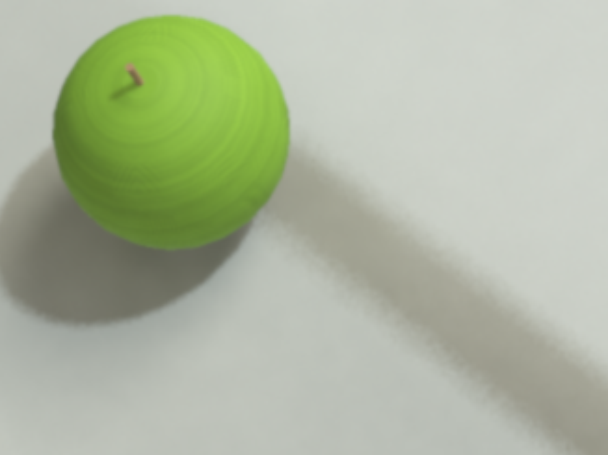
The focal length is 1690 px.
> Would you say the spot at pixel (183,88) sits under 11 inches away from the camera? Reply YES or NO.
NO
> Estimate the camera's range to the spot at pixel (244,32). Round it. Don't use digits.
twenty-three inches
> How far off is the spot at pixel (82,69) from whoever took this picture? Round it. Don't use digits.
twenty-one inches
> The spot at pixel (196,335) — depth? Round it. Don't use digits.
twenty-two inches
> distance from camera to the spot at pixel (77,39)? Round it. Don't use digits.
twenty-four inches
